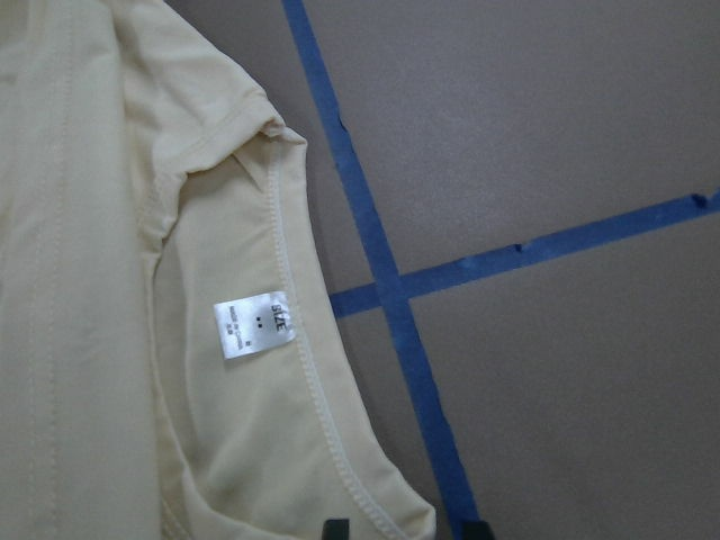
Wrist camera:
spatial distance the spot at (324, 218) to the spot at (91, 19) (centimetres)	16.9
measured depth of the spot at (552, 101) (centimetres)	22.6
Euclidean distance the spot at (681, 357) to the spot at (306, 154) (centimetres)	16.1
